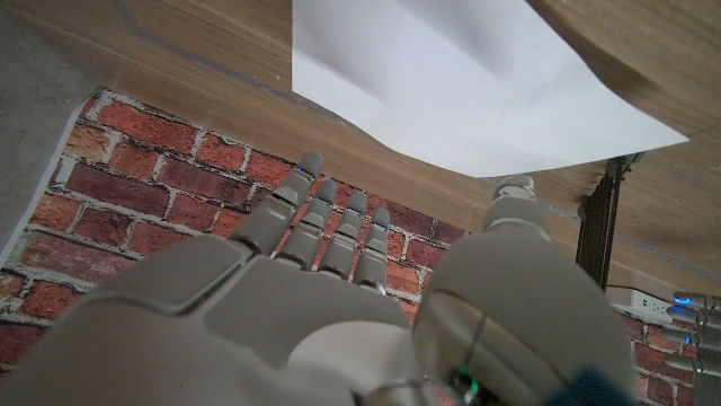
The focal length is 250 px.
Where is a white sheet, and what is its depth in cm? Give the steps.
Location: (454, 77)
Edges: (293, 88), (606, 88)
Size in the image = 606 - 293 = 313 px
Real size ≈ 29.4 cm
Depth = focal length × real size / size in the image = 250 × 29.4 / 313 = 23.5 cm
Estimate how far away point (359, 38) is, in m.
0.212
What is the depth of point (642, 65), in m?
0.162
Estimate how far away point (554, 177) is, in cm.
30.9
